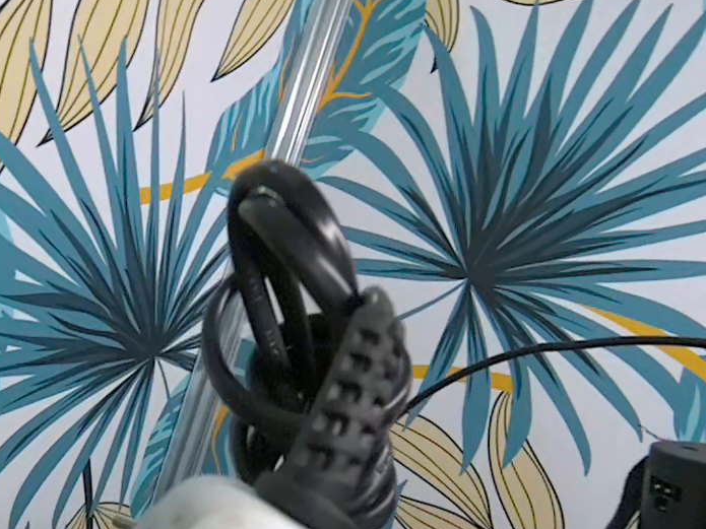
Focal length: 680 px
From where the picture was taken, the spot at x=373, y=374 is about 3 inches away.
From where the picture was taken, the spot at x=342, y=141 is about 34 inches away.
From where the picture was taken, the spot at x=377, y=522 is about 3 inches away.
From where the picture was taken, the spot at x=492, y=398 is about 29 inches away.
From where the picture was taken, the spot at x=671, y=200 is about 29 inches away.
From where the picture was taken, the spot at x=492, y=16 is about 33 inches away.
